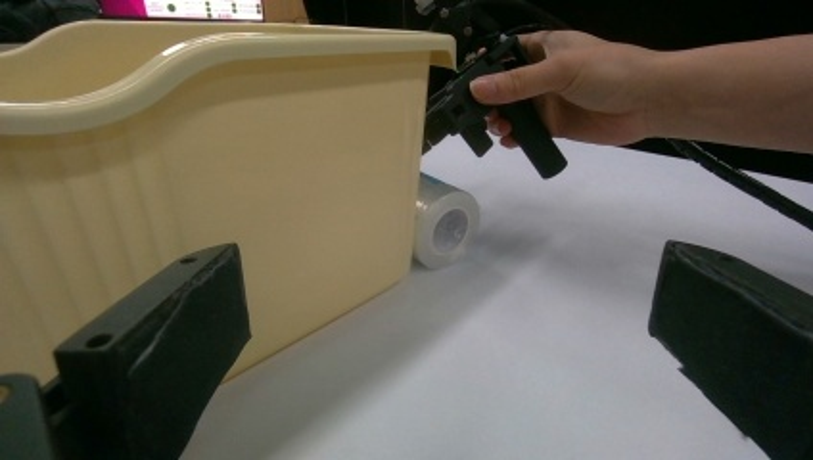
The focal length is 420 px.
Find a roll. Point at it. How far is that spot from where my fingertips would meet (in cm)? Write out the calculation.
Where the fingertips would meet: pixel (442, 257), depth ≈ 11.4 cm
Roll: pixel (447, 213), depth ≈ 29.1 cm
Forward = object depth − fingertip depth = 29.1 − 11.4 = 17.7 cm
Right of the fingertips ≈ 1.9 cm
Down from the fingertips ≈ -1.9 cm
Straight-line distance = √(forward² + right² + down²) = √(17.7² + 1.9² + (-1.9)²) = 17.9 cm
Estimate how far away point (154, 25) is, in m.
0.251
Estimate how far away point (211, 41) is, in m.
0.133
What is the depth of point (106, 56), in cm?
23.9
